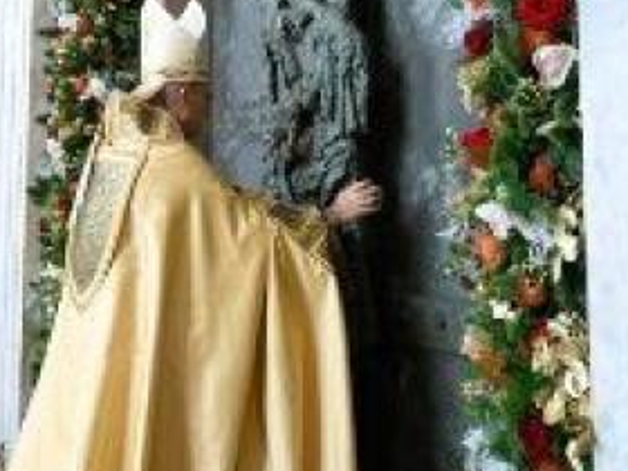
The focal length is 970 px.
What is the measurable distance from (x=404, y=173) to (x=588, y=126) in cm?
141

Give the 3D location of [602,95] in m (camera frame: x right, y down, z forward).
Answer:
(0.47, -0.23, 1.63)

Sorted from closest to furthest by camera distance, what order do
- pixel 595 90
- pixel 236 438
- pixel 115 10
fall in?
pixel 595 90 → pixel 236 438 → pixel 115 10

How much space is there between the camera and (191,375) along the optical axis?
8.42ft

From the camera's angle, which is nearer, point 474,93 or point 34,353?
point 474,93

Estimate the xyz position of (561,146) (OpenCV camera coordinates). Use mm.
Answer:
(436, -159, 1748)

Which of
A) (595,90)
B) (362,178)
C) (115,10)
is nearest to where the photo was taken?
(595,90)

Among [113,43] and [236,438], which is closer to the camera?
[236,438]

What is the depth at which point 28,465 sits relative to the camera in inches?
104

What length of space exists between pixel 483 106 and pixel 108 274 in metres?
1.17

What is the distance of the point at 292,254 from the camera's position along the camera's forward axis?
8.81 ft

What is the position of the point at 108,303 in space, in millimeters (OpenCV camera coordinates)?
(-535, 176, 2521)

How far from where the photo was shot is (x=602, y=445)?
1.64 m

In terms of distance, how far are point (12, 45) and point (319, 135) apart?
2137 millimetres

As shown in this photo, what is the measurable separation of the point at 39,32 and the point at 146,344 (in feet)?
7.89

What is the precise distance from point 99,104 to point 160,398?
207 centimetres

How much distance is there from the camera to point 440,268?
2.90 m

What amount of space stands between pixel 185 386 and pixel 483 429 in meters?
0.95

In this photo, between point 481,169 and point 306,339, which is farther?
point 306,339

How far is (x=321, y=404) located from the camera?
105 inches

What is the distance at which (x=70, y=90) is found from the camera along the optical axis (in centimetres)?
419

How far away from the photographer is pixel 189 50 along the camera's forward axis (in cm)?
284

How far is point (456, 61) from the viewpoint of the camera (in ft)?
9.13
